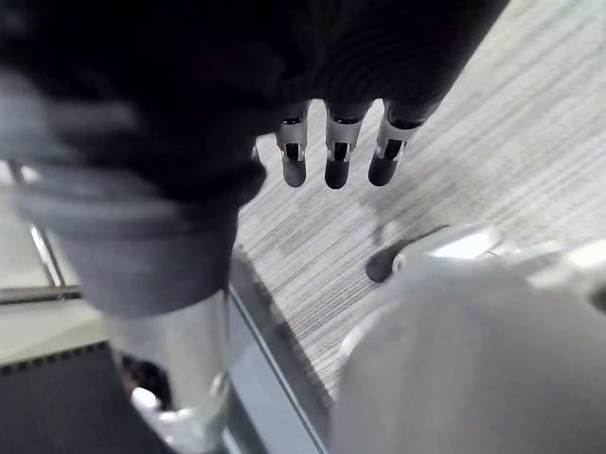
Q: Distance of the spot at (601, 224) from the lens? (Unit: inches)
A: 18.0 inches
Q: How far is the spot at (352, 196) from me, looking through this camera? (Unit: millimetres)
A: 603 millimetres
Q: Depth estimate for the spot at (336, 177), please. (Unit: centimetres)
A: 18.0 centimetres
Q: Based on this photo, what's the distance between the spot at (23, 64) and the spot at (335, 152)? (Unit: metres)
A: 0.133 metres
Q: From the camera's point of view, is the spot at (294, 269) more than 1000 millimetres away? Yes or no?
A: No
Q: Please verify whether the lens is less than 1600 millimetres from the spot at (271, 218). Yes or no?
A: Yes
